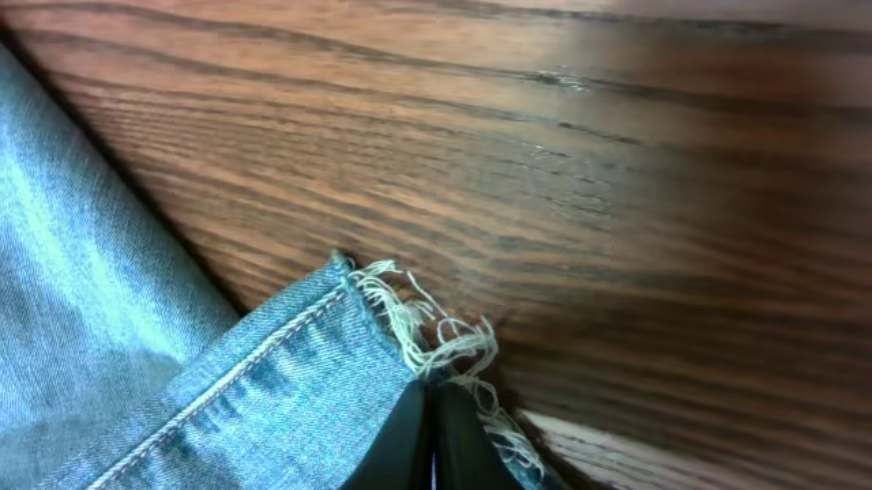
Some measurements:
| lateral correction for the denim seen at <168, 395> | Left: 2.8 in |
